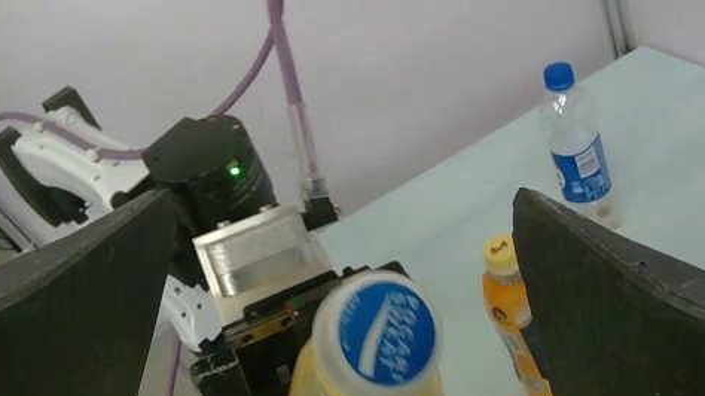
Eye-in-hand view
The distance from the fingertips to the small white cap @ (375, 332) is 1.3 inches.
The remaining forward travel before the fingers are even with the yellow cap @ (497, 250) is 5.7 inches.
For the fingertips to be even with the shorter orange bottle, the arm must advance 4.7 inches.
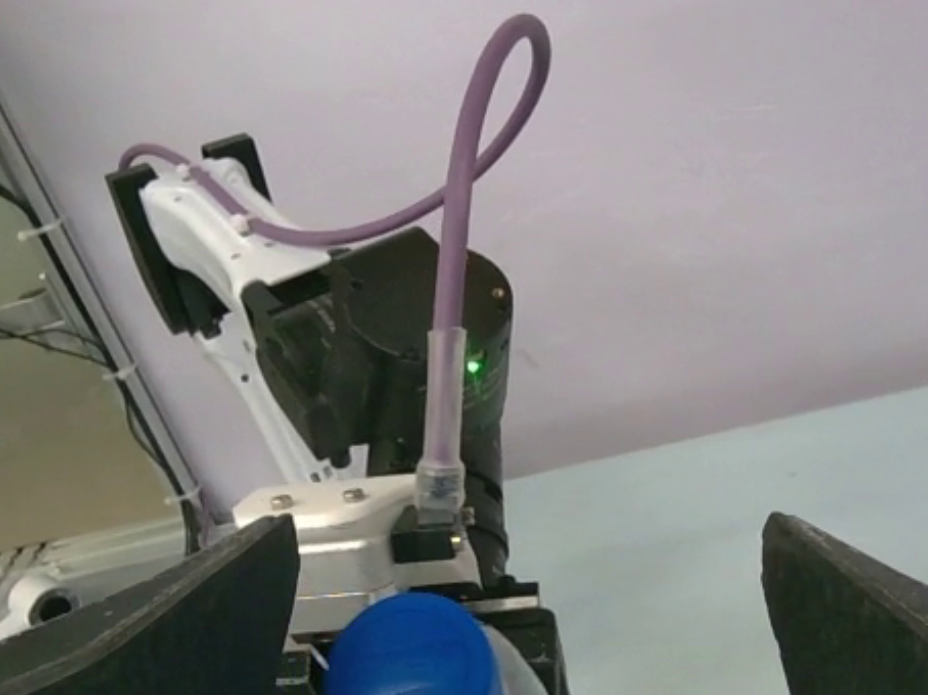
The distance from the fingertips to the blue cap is 1.4 inches.
